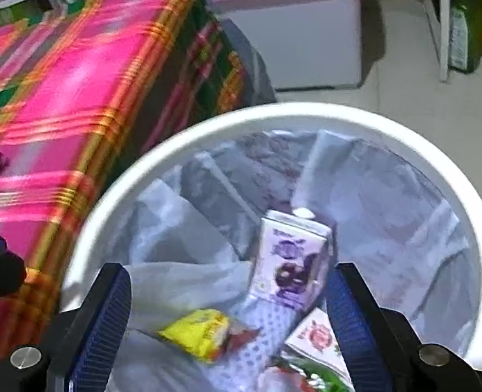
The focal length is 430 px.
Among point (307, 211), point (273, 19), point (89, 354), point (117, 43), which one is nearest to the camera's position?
point (89, 354)

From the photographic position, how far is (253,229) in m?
0.361

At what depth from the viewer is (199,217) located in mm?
319

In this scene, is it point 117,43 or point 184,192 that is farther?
point 117,43

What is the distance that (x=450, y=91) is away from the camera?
3.186ft

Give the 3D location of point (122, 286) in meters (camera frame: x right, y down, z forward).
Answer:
(-0.032, 0.025, 0.112)

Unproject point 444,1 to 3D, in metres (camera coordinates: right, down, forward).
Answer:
(0.482, -0.444, 0.835)

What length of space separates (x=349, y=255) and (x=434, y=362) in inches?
10.09

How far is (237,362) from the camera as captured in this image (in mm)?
291

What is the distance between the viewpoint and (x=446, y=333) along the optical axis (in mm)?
226

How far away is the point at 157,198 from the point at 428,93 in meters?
0.914

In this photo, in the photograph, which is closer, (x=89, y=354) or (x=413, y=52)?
(x=89, y=354)

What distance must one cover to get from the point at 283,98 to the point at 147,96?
31.17 inches

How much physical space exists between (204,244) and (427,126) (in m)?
0.773

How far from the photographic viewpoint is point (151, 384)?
233mm

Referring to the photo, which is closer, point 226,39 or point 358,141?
point 358,141

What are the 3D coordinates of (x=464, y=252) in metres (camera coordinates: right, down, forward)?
(0.126, 0.033, 0.216)

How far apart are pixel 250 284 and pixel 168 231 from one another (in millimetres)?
88

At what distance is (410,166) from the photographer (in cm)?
25.6

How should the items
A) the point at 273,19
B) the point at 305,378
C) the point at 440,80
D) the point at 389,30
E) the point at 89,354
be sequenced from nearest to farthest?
the point at 89,354
the point at 305,378
the point at 273,19
the point at 440,80
the point at 389,30

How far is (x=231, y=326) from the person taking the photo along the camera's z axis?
298 millimetres

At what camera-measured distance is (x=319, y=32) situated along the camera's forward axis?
93.6 cm

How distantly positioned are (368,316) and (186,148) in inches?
8.60
